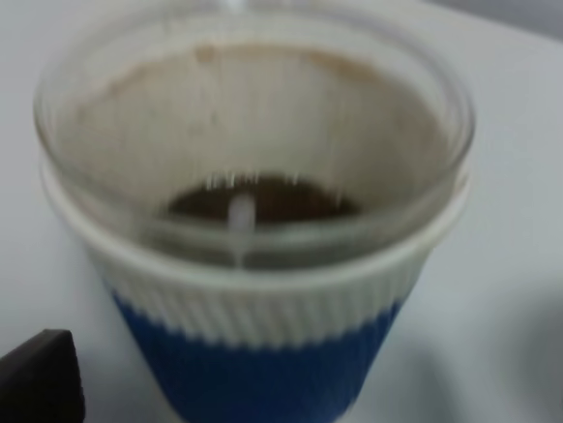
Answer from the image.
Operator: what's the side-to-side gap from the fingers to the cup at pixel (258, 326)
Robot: Left by 1.3 centimeters.
